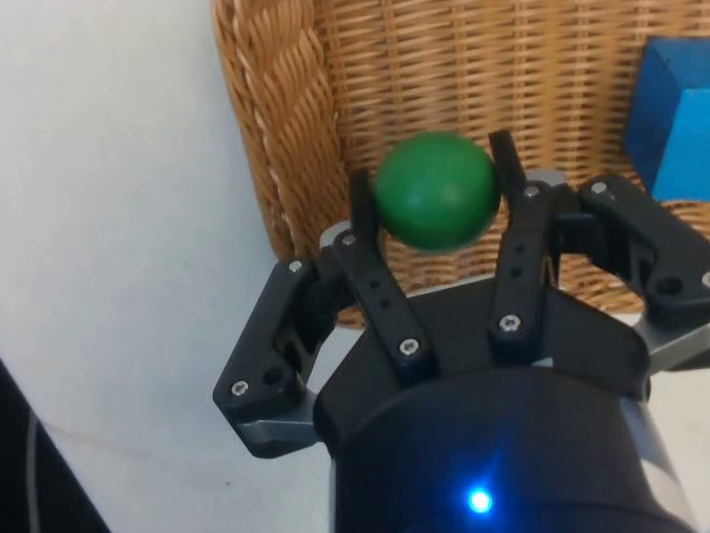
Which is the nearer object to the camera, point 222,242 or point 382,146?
point 382,146

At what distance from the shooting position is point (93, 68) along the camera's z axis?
0.34 metres

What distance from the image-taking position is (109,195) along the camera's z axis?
38.6 centimetres

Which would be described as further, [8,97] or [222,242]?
[222,242]

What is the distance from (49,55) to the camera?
0.34 m

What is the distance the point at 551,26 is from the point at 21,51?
0.25m

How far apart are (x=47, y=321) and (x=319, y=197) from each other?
0.23 metres

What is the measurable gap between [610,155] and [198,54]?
0.663ft

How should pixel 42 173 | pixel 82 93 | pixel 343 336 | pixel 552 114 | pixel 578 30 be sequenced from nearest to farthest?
pixel 578 30 < pixel 552 114 < pixel 82 93 < pixel 42 173 < pixel 343 336

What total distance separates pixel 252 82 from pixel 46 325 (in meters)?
0.27

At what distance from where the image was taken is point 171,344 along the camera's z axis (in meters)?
0.46

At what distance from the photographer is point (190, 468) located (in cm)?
53.7

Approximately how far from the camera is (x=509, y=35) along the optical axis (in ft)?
0.99

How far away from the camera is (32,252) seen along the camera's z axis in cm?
41.5

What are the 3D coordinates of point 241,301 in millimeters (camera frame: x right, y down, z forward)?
(-70, 22, 428)

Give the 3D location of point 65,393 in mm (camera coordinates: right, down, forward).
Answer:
(-205, 90, 491)

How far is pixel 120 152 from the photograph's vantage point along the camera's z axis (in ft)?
1.21
